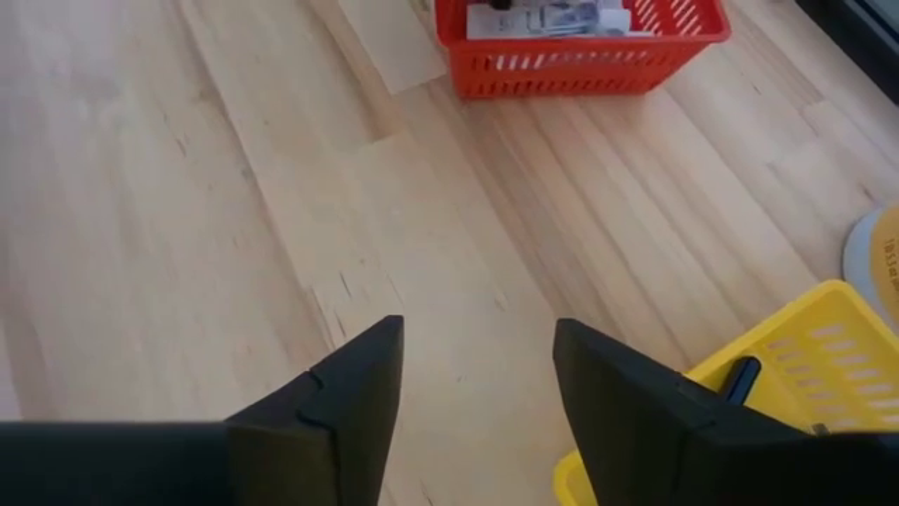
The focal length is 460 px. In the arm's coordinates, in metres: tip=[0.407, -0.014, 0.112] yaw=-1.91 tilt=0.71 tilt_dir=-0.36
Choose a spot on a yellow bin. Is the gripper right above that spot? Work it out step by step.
Yellow bin: at (825, 345)
Where the gripper would land: (462, 378)
Gap right in the picture ≈ 0.162 m
Gap up in the picture ≈ 0.012 m
Picture right, in the arm's axes = (cos(yaw), sin(yaw)) = (cos(-1.91), sin(-1.91)) = (-0.333, -0.943)
Picture up, in the arm's axes = (-sin(yaw), cos(yaw)) = (0.943, -0.333)
Move = gap right × picture right + gap up × picture up = 0.162 × (-0.333, -0.943) + 0.012 × (0.943, -0.333) = (-0.043, -0.157) m
New position = tip + move = (0.407, -0.014) + (-0.043, -0.157) = (0.364, -0.171) m
Length of the move = √((-0.043)² + (-0.157)²) = 0.163 m
Lined up (within 0.02 m)? 0.163 ≥ 0.02, so no
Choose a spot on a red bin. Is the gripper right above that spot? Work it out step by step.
Red bin: at (576, 65)
Where the gripper would land: (462, 378)
Gap right in the picture ≈ 0.062 m
Gap up in the picture ≈ 0.161 m
Picture right, in the arm's axes = (cos(yaw), sin(yaw)) = (cos(-1.91), sin(-1.91)) = (-0.333, -0.943)
Picture up, in the arm's axes = (-sin(yaw), cos(yaw)) = (0.943, -0.333)
Move = gap right × picture right + gap up × picture up = 0.062 × (-0.333, -0.943) + 0.161 × (0.943, -0.333) = (0.131, -0.112) m
New position = tip + move = (0.407, -0.014) + (0.131, -0.112) = (0.538, -0.126) m
Length of the move = √(0.131² + (-0.112)²) = 0.172 m
Lined up (within 0.02 m)? 0.172 ≥ 0.02, so no
